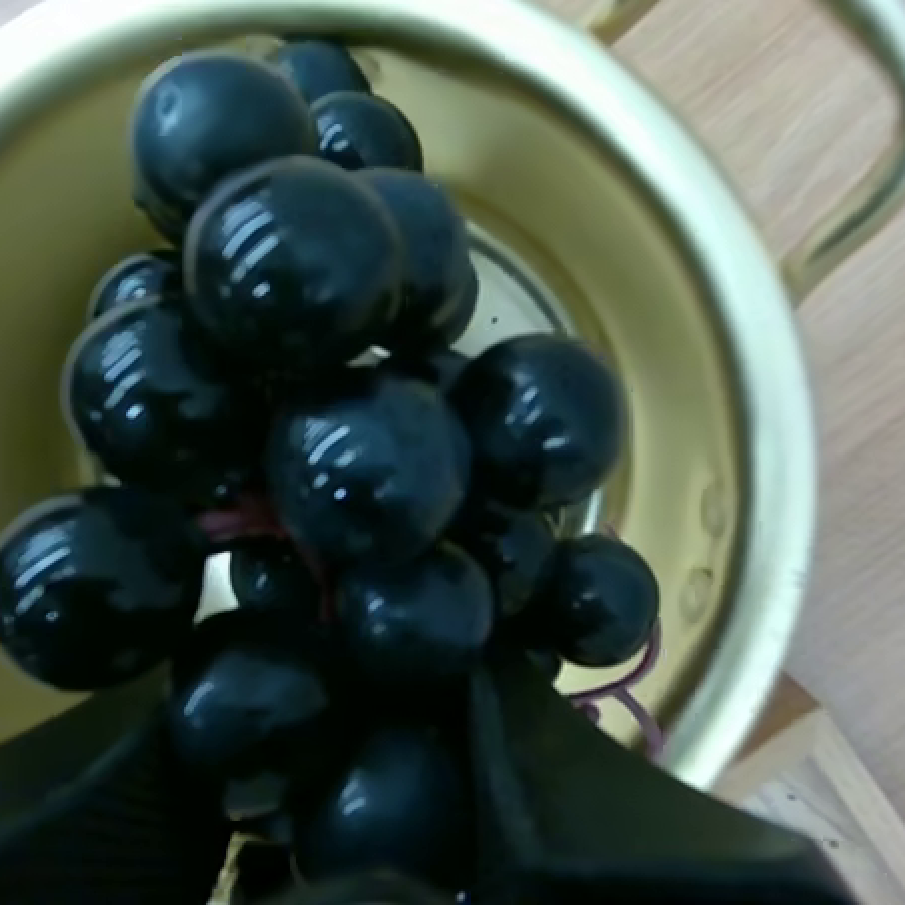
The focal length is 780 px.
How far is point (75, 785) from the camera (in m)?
0.064
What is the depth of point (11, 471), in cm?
16.6
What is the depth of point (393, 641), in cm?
8.5
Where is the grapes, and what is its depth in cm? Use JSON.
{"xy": [323, 457], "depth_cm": 7.9}
